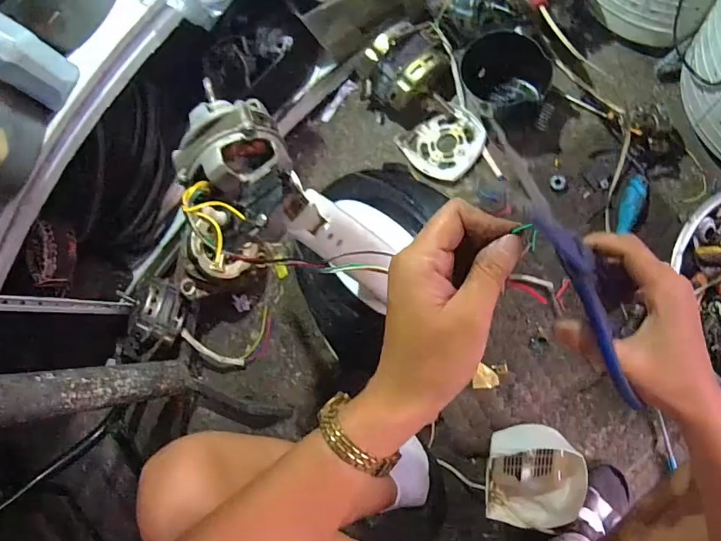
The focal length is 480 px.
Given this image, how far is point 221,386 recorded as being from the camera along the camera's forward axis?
825mm

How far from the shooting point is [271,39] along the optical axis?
0.64 meters

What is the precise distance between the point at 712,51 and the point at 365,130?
55.0 centimetres

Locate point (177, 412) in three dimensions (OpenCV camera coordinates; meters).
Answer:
(-0.379, 0.268, 0.874)

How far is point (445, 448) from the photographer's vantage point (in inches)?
26.01

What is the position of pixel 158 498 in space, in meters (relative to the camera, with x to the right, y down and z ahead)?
(-0.161, 0.161, 0.304)

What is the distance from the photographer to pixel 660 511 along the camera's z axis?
14.02 inches

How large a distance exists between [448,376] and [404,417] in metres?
0.03

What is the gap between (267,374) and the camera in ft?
2.63

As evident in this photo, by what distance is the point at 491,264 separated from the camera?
25.2 cm

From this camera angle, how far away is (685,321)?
24.6cm

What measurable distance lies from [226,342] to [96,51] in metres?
0.53

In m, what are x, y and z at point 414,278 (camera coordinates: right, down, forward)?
(0.029, 0.004, 0.252)

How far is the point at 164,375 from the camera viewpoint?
72.3 centimetres

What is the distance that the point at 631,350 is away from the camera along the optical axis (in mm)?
251
